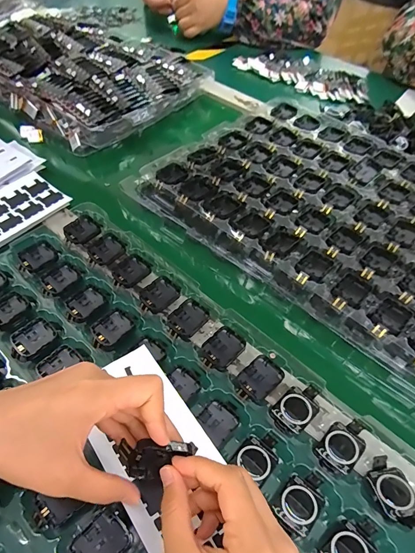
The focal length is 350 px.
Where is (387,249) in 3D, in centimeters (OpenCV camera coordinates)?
(21.3, -2.6, 45.2)

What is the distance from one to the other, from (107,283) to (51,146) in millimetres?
354

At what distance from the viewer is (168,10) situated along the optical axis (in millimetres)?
924

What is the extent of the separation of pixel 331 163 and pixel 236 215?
19.4 centimetres

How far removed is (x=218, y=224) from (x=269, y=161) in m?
0.16

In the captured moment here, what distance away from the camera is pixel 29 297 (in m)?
0.36

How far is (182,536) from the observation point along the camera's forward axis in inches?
6.79

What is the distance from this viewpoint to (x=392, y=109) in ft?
2.40

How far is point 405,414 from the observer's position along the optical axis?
0.37 meters

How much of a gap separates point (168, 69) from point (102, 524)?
0.72 meters

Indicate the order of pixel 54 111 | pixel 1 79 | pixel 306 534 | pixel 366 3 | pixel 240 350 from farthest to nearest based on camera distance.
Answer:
pixel 366 3, pixel 1 79, pixel 54 111, pixel 240 350, pixel 306 534

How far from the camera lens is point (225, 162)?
53.7cm

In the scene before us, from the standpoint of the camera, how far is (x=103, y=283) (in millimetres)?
377

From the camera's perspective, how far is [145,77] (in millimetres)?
660

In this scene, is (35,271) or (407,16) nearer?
(35,271)

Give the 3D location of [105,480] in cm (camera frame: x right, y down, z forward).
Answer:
(-6.2, 12.3, 18.6)

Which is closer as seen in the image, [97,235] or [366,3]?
[97,235]

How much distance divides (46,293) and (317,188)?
0.38m

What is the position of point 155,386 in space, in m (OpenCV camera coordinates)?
(-0.031, 0.067, 0.196)

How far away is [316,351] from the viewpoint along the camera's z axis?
1.349 ft

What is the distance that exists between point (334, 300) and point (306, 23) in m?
0.77

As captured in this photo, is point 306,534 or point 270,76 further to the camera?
point 270,76

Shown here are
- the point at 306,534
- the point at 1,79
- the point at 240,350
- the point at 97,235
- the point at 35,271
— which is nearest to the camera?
the point at 306,534
